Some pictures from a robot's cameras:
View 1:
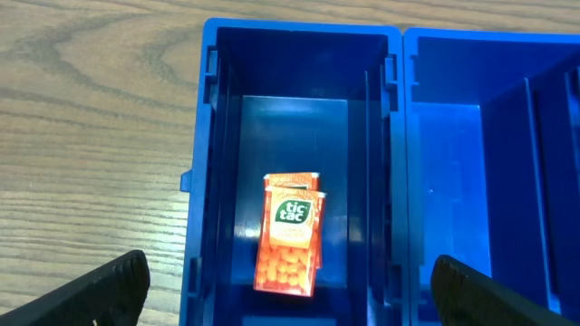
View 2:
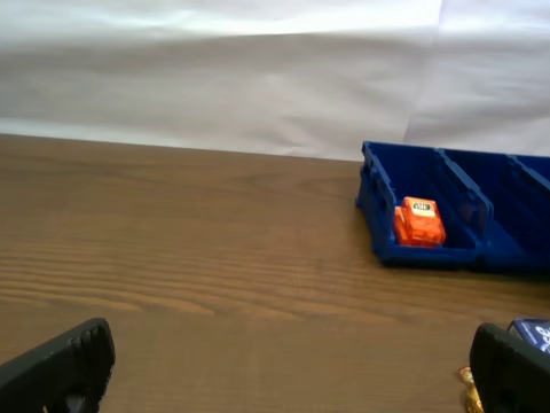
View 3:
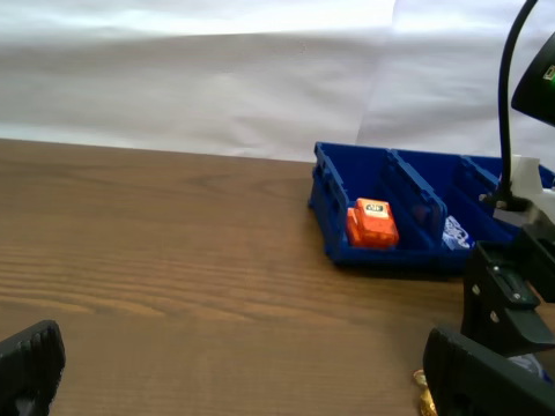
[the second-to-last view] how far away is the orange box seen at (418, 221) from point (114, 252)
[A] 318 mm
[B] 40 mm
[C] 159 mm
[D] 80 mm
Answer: A
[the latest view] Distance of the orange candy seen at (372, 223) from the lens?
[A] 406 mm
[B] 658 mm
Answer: A
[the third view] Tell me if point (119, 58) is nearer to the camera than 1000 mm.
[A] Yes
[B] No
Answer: A
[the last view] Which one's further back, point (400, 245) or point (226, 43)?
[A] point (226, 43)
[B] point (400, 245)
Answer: A
